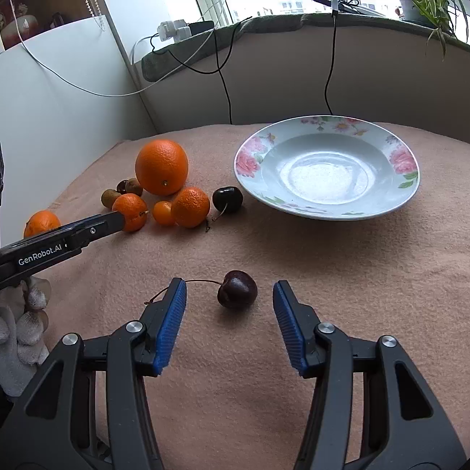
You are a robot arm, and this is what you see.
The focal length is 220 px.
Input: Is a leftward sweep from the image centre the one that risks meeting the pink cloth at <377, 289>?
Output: No
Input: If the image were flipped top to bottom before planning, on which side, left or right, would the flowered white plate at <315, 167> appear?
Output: Right
